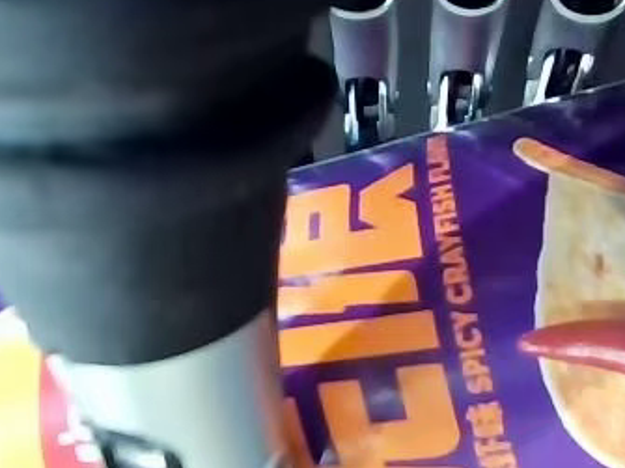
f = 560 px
range to the can at pixel <616, 325>: 84 millimetres.
viewer distance to the spot at <53, 448>: 100 millimetres.
the spot at <198, 401> / the spot at <166, 90> distance: 36 millimetres.
distance from camera to the spot at <155, 459>: 71 millimetres.
the spot at <553, 302> camera distance: 85 millimetres.
the spot at <198, 401> camera range: 67 millimetres.
the spot at <166, 90> depth: 48 millimetres.
range to the spot at <575, 159>: 88 millimetres.
